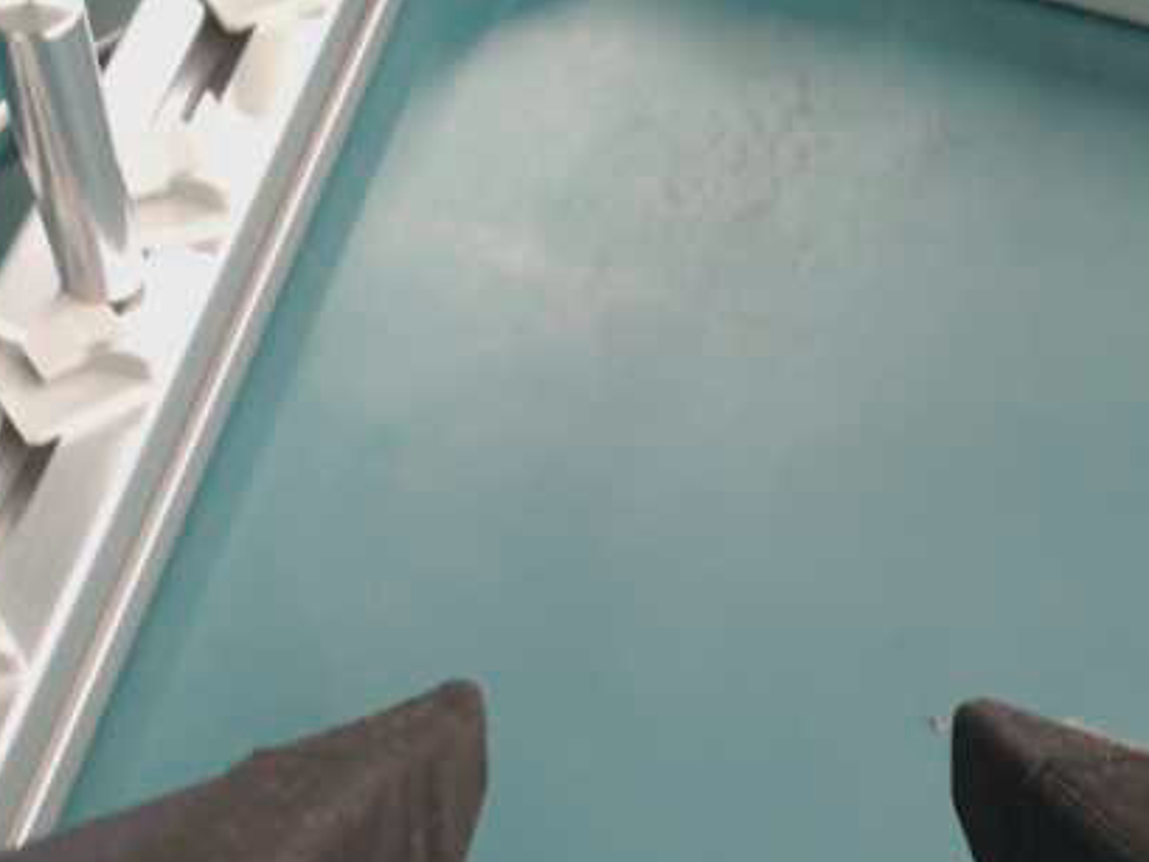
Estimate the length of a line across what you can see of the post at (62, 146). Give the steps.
Actual size ≈ 1.1 cm
Endpoints: (24, 157), (110, 133)
Apparent size = √((110 - 24)² + (157 - 133)²) = 89 px
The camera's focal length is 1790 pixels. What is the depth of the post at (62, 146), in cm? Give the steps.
Depth = focal length × actual size / apparent size = 1790 × 1.1 / 89 = 22.1 cm
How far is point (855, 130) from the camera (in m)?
0.326
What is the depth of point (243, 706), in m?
0.260
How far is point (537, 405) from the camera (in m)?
0.290
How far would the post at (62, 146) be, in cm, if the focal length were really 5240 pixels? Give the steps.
Depth = focal length × actual size / apparent size = 5240 × 1.1 / 89 = 64.8 cm
